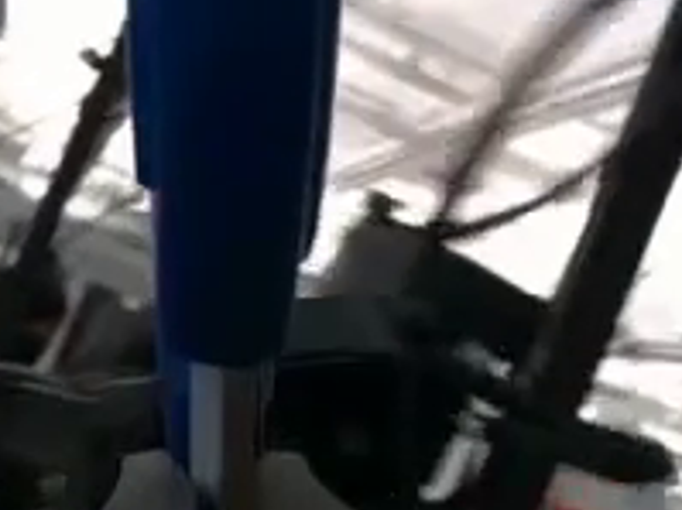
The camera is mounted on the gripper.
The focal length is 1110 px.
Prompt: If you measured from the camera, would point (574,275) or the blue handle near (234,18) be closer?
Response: blue handle near (234,18)

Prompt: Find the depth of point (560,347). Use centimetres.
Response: 73.2

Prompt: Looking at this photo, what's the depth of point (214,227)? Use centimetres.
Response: 7.6

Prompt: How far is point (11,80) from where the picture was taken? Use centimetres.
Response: 493.6

